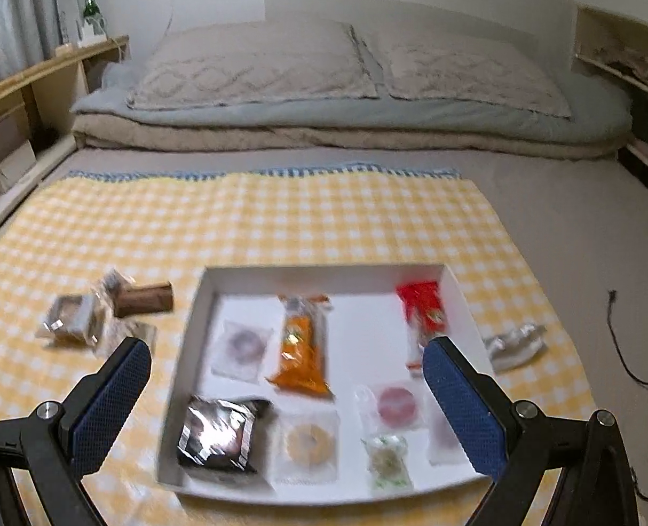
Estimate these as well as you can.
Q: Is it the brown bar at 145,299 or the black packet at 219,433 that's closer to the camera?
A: black packet
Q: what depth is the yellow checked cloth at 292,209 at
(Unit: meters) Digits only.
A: 0.552
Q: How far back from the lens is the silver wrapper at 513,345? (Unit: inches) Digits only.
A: 13.6
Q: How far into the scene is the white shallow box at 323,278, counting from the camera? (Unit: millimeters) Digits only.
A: 407
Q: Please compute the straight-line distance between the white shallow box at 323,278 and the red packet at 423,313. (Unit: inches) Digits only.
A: 5.0
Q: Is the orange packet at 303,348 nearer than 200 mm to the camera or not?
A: No
